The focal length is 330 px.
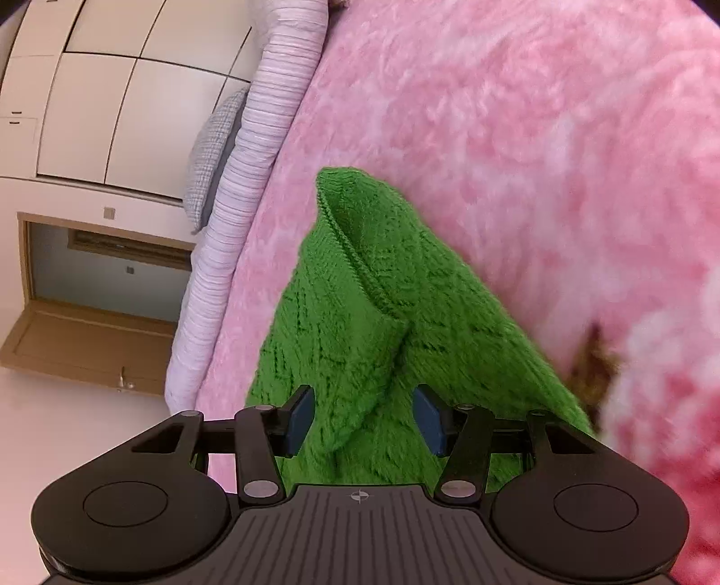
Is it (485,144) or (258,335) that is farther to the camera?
(258,335)

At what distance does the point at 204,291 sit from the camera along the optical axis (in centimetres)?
83.6

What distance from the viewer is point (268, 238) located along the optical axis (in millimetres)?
603

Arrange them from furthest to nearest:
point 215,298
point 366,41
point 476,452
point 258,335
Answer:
point 215,298
point 258,335
point 366,41
point 476,452

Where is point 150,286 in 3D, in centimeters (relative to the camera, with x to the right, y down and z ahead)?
(-225.2, -29.1, 310.2)

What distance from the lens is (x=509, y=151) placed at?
0.485ft

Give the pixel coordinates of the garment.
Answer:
[383, 315]

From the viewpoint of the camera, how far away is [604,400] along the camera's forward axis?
0.091m

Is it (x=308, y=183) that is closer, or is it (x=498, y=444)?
(x=498, y=444)

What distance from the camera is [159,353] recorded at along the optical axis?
2.171 m

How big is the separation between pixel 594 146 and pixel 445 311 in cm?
10.2

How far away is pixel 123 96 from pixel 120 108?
0.256 feet

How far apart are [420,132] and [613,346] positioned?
0.205 m

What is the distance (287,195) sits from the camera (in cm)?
54.4

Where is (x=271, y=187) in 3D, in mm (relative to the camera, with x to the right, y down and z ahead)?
(-185, -262, 651)

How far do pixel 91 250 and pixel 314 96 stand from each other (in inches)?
138.21

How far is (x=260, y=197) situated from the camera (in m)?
0.716

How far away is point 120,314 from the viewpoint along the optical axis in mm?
2220
